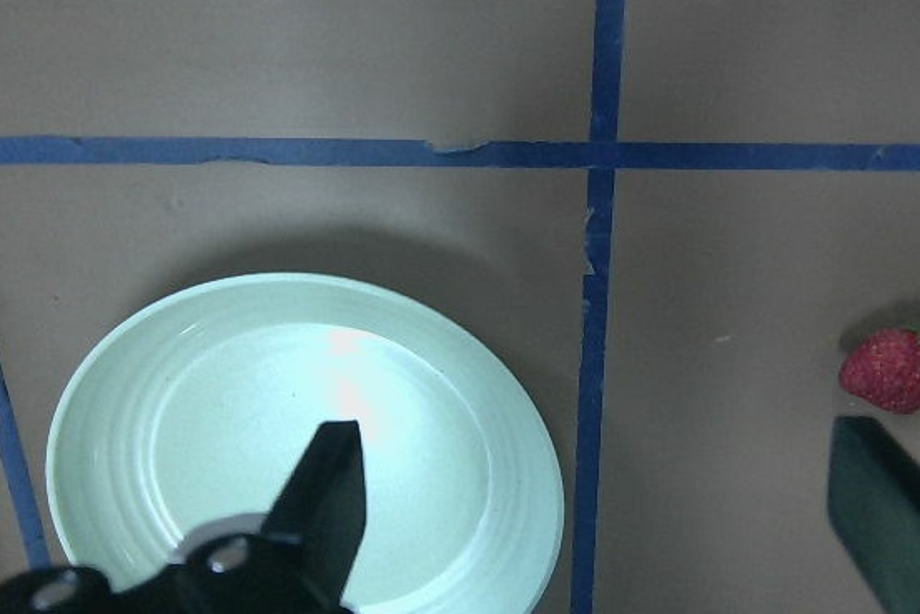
<question>How far does the berry seen at x=897, y=370 sit from the gripper fingertips?
A: 16.8 centimeters B: 25.1 centimeters C: 11.3 centimeters</question>
<answer>A</answer>
<question>how far left-right is the plate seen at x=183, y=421 relative to the hand
A: right 15.4 centimeters B: left 15.4 centimeters</question>
<answer>B</answer>
<question>How much more must the gripper move forward for its fingers to be level with the plate?
A: 27.7 centimeters B: 13.3 centimeters</question>
<answer>B</answer>
